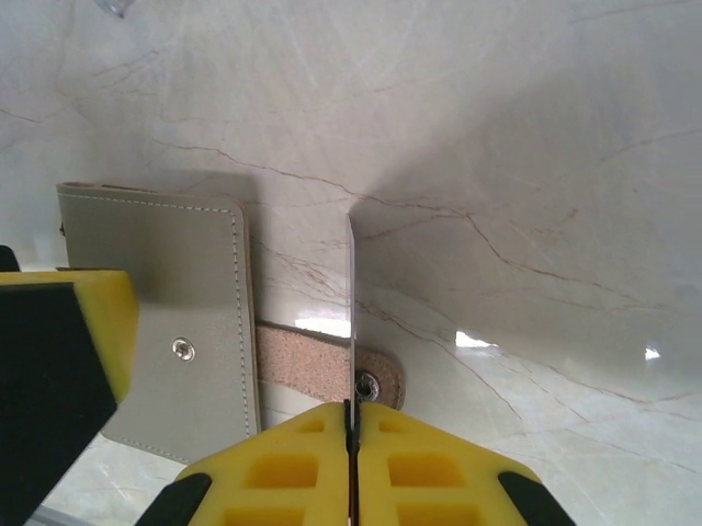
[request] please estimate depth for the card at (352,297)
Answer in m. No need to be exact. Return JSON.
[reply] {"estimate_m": 0.13}
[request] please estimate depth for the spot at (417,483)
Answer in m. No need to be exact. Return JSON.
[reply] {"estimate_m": 0.07}
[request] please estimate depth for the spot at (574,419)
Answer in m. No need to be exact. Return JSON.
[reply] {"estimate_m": 0.11}
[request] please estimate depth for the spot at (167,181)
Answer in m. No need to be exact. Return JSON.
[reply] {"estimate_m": 0.15}
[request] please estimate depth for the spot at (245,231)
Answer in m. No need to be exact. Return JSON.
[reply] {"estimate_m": 0.13}
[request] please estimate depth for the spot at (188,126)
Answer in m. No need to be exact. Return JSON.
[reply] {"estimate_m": 0.14}
